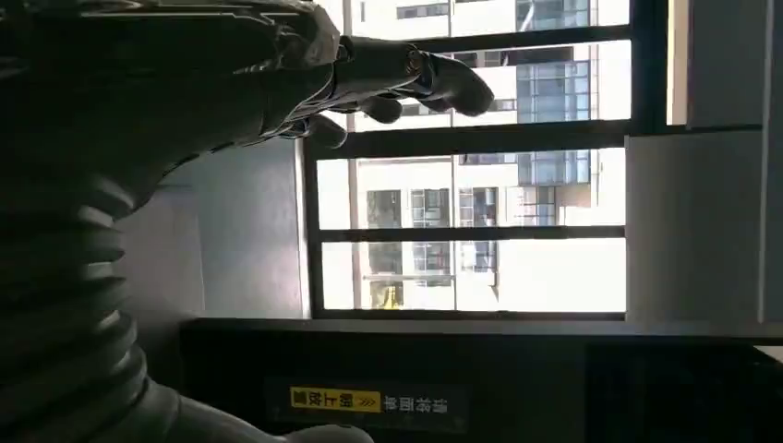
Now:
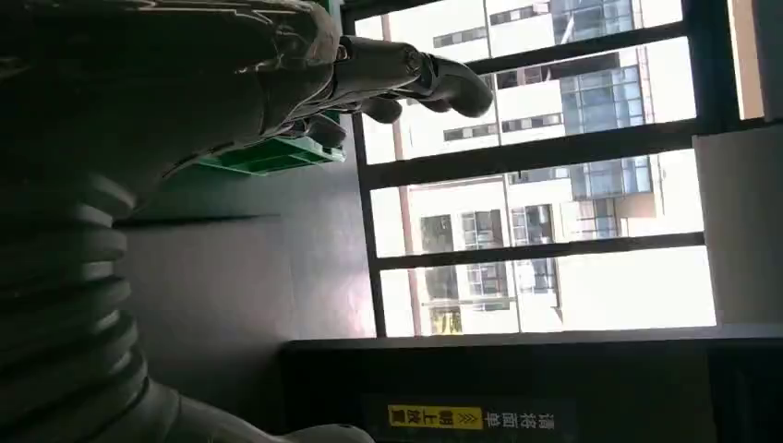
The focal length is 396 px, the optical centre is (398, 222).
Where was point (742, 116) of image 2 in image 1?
[669, 122]
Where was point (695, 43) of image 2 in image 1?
[638, 48]
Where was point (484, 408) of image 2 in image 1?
[383, 392]
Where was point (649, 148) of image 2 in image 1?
[590, 142]
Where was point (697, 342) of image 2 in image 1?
[582, 338]
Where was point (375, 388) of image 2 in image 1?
[279, 369]
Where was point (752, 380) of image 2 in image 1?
[621, 374]
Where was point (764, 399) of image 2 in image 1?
[628, 390]
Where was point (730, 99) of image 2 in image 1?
[661, 104]
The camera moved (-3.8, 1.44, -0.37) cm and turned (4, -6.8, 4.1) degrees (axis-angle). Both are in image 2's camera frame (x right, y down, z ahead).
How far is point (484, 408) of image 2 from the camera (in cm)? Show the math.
Match in image 1: (383, 392)
Lens distortion: small
Without the rotation = (383, 392) rotated by (-4, 6.8, -4.1) degrees = (444, 426)
Disparity in x = 444 - 484 = -40 px
Pixels from centre = 444 - 398 = 46 px
Depth = (focal length * move right - pixels from centre * move ahead) / disparity = (396 * (-3.8) - 46 * (-0.37)) / (-40) = (-1504.8 - (-17.02)) / (-40) = -1487.78 / (-40) = 37.2 cm
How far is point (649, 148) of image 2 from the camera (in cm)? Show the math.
Match in image 1: (590, 142)
Lens distortion: small
Without the rotation = (590, 142) rotated by (-4, 6.8, -4.1) degrees = (643, 150)
Disparity in x = 643 - 649 = -6 px, too small to triangulate
Estimated depth ≈ 195.6 cm
